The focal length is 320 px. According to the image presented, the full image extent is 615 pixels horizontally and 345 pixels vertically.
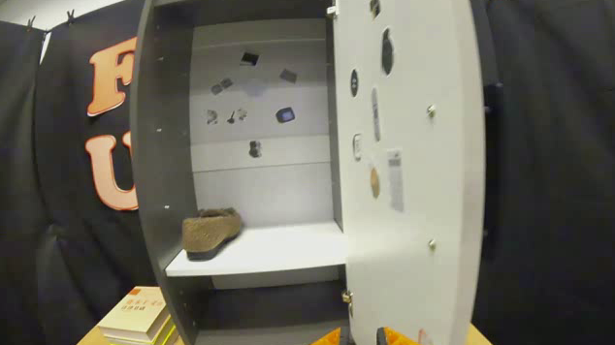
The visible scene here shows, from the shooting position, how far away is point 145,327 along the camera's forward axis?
558 mm

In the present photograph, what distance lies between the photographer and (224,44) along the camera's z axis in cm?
73.6

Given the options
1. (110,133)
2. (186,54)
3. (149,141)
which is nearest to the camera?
(149,141)

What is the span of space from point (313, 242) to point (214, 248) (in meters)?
0.183

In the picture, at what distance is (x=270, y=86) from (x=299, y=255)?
47.3 cm

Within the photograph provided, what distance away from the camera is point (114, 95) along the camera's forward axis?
0.840 metres

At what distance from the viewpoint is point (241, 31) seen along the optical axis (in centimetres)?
73.8

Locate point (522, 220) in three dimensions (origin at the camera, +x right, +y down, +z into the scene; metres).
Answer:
(0.714, 0.174, 0.877)

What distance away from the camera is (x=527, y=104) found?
0.834 m

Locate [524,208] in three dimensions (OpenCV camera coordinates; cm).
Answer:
(71.2, 12.6, 87.0)

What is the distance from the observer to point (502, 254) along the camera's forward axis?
0.945 meters

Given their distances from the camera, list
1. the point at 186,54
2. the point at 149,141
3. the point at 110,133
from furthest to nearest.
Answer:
the point at 110,133 → the point at 186,54 → the point at 149,141

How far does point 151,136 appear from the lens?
49.9 cm

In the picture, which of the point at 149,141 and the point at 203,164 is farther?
the point at 203,164

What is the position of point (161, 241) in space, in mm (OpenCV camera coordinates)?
(-251, 126, 488)

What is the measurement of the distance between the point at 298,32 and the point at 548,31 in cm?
77.2

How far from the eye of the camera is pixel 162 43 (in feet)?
1.665

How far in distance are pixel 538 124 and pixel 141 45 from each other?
105.8cm

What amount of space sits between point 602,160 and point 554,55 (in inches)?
15.77

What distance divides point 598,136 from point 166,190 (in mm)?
1062

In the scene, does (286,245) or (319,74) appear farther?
(319,74)

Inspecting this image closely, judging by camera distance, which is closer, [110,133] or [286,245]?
[286,245]

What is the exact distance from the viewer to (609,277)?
1.771 feet
